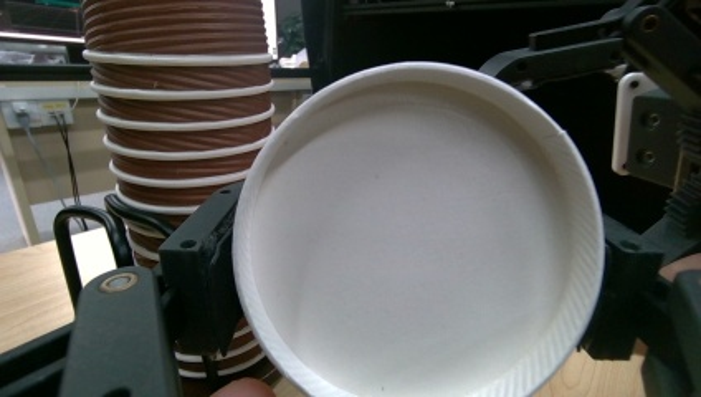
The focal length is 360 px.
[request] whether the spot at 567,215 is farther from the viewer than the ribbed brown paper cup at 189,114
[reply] No
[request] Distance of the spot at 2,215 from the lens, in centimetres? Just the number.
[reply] 146.1
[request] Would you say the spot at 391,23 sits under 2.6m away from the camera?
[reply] Yes
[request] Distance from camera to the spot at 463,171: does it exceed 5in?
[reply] No
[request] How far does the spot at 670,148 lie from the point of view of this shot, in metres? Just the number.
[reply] 0.159
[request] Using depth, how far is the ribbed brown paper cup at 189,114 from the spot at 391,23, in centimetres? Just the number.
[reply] 137.6
